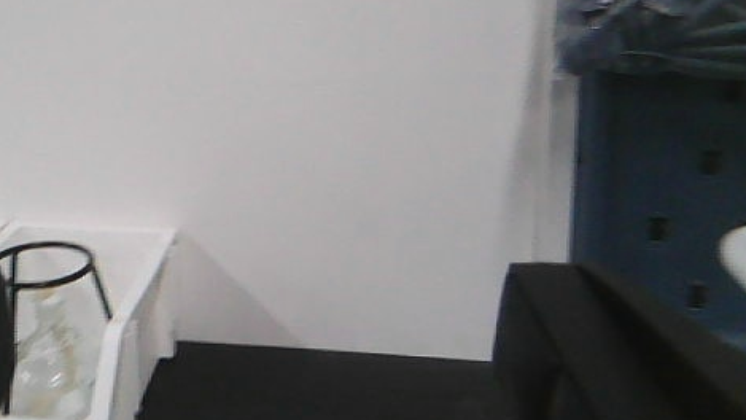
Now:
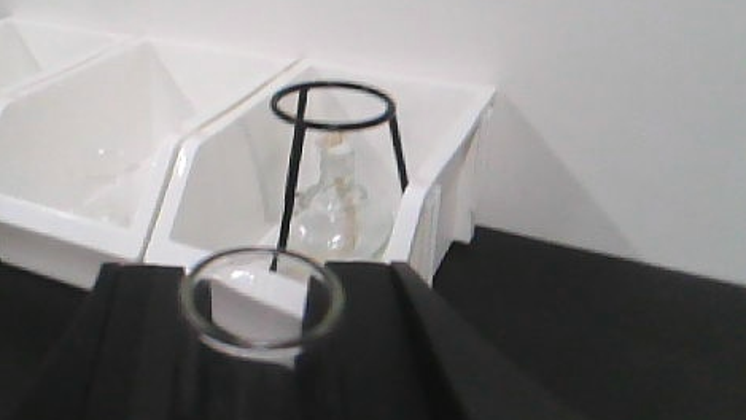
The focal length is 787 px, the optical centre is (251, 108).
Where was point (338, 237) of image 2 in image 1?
[58, 376]
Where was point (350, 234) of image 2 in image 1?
[69, 370]
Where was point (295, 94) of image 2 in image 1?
[7, 258]
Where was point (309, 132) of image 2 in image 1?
[22, 291]
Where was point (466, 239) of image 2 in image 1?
[170, 354]
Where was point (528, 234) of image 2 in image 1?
[220, 342]
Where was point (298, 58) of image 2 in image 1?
[7, 220]
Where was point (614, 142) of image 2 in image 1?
[270, 257]
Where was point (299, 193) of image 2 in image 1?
[19, 342]
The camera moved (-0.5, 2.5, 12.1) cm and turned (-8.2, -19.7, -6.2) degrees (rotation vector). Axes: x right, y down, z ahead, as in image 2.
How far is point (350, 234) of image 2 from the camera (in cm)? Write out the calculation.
Match in image 1: (69, 370)
Lens distortion: small
Corrected for the turn = (69, 370) rotated by (8.2, 19.7, 6.2) degrees = (325, 239)
Parallax in x = 325 - 350 = -25 px
Pixels from centre = 325 - 251 = 74 px
Depth = (focal length * move right - pixels from centre * move ahead) / parallax = (787 * (-0.5) - 74 * 12.1) / (-25) = (-393.5 - 895.4) / (-25) = -1288.9 / (-25) = 51.6 cm
